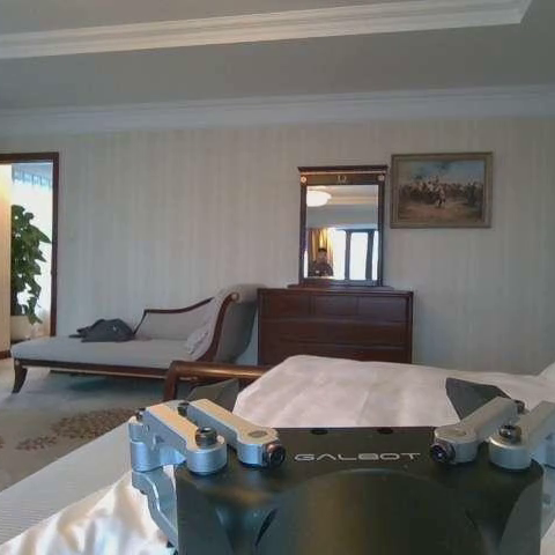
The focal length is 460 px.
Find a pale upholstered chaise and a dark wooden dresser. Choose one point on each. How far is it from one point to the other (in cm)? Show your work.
Pale upholstered chaise: at (209, 330), depth ≈ 312.5 cm
Dark wooden dresser: at (361, 324), depth ≈ 317.0 cm
Offset across the image ≈ 104.1 cm
Depth offset = 317.0 - 312.5 = 4.5 cm
Distance = √(offset across the image² + depth offset²) = √(104.1² + 4.5²) = 104.2 cm
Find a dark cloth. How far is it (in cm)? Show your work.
Pixel: (115, 330)
Opposite edges: (78, 330), (132, 330)
Size in the image = 132 - 78 = 54 px
Physical size ≈ 44.3 cm
Depth = focal length · physical size / size in the image = 460 · 44.3 / 54 = 377.4 cm
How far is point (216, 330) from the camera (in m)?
3.080
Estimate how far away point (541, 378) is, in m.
1.681
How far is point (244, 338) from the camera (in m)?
3.392
